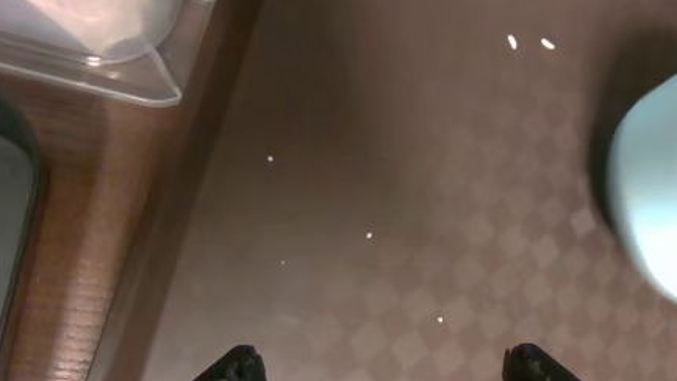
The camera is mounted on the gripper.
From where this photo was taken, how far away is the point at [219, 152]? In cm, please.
Its depth is about 18.3cm.
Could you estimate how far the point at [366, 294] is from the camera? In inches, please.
That's 7.7in.
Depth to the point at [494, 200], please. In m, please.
I'd estimate 0.213m.
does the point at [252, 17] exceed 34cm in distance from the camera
no
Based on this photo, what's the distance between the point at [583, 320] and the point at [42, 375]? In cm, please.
Just about 21.1cm.
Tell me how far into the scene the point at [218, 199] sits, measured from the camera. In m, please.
Estimated at 0.182m.
